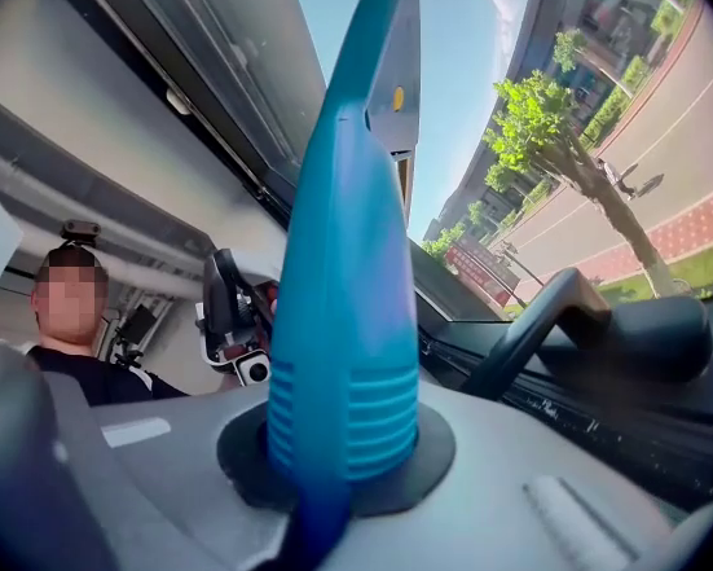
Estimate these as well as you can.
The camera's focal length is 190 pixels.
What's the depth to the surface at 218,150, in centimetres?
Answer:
39.0 cm
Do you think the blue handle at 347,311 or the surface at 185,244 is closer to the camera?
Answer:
the blue handle at 347,311
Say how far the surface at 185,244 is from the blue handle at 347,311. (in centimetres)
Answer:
118.7 cm
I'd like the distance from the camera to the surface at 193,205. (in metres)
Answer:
0.542 m
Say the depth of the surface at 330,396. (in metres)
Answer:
0.051 m
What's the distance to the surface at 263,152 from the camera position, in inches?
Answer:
21.0 in
